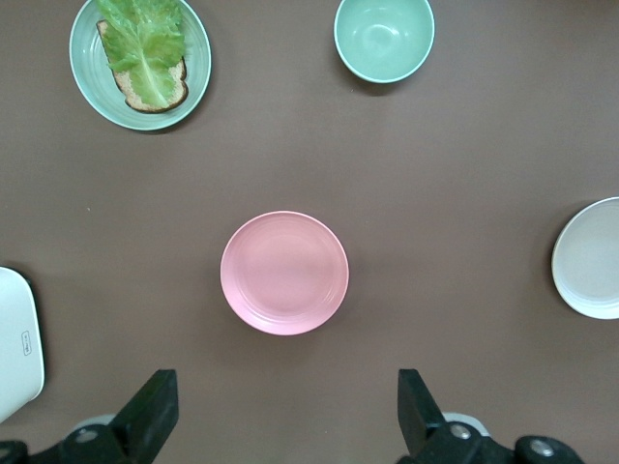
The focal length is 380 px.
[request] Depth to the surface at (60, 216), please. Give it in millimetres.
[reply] It's 591 mm away.
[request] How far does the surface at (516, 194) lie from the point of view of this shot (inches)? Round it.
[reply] The depth is 23 in.
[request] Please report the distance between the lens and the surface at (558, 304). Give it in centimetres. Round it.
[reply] It's roughly 61 cm from the lens.
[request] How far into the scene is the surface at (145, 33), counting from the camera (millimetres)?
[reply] About 518 mm.
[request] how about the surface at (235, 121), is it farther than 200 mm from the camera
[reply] Yes.
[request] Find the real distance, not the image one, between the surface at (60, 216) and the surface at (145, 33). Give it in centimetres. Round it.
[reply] Around 31 cm.
